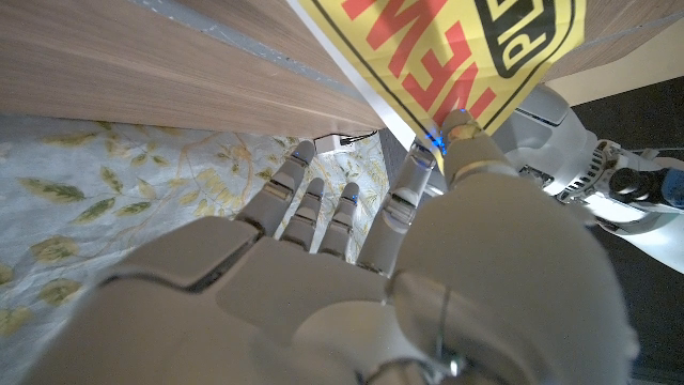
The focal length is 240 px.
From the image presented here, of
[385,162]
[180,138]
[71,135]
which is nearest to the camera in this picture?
[71,135]

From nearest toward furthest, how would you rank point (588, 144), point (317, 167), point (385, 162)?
point (588, 144) < point (317, 167) < point (385, 162)

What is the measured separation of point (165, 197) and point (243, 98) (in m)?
0.183

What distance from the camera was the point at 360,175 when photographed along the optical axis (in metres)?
0.930

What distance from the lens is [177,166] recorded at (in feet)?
1.249

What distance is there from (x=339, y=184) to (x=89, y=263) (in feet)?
1.998

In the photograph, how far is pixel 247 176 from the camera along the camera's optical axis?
0.476 meters

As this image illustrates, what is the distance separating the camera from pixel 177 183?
1.238 ft

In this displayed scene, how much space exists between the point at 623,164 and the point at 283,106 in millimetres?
417

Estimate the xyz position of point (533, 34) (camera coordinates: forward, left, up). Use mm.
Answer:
(116, -91, 75)

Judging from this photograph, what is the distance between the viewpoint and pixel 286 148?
62.8 cm

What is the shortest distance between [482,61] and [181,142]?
44.4 centimetres

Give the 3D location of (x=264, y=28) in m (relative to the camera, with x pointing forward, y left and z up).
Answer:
(0.209, 0.072, 0.140)

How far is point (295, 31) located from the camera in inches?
8.71

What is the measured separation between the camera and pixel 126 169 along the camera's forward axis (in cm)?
33.1

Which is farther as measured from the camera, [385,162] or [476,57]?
[385,162]

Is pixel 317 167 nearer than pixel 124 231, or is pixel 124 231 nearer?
pixel 124 231

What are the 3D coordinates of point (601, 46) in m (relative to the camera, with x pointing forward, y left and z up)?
(0.424, -0.454, 0.254)

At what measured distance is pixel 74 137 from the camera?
0.296 metres

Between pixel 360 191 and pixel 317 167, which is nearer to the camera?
pixel 317 167

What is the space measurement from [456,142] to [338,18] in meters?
0.072

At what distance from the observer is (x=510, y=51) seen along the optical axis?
0.390 ft

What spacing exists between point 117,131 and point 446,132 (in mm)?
436
